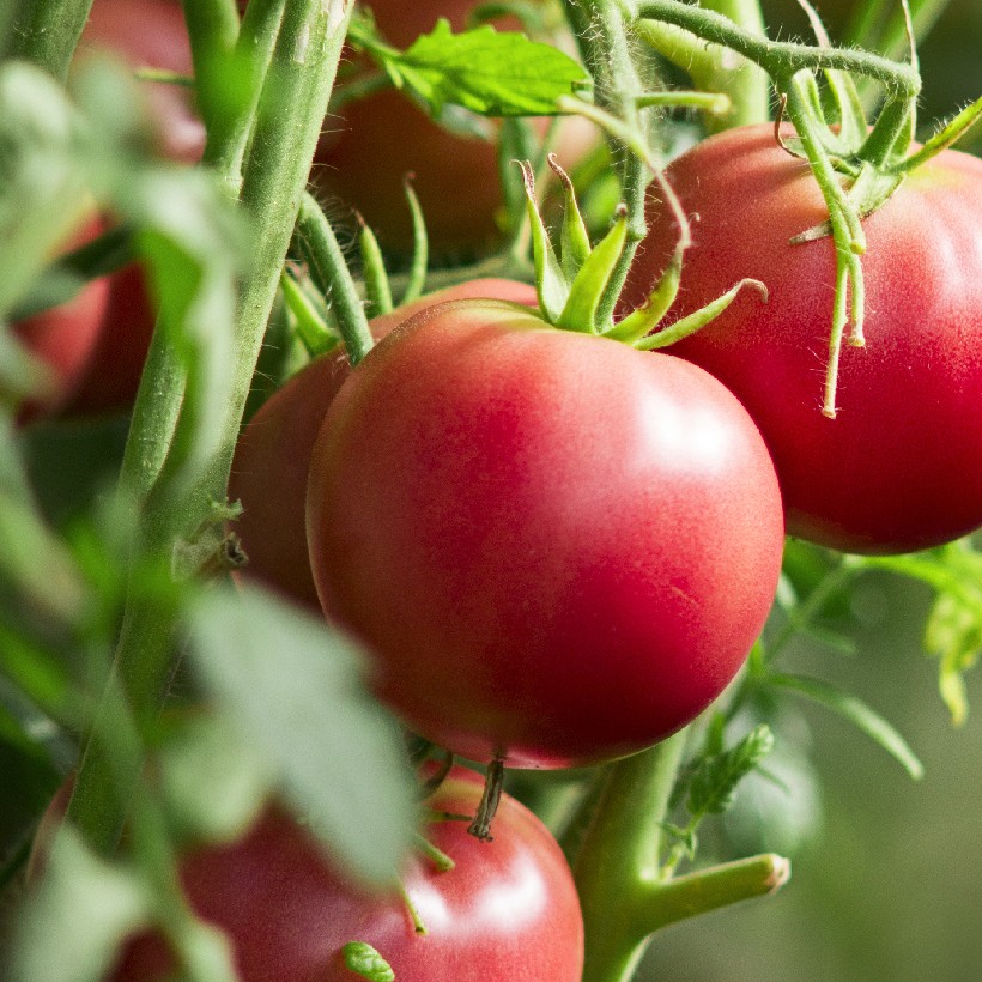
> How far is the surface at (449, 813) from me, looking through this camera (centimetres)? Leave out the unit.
46.2
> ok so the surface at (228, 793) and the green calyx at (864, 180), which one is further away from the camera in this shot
green calyx at (864, 180)
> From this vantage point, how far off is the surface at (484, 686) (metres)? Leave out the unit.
0.415
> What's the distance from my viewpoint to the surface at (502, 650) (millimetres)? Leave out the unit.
412
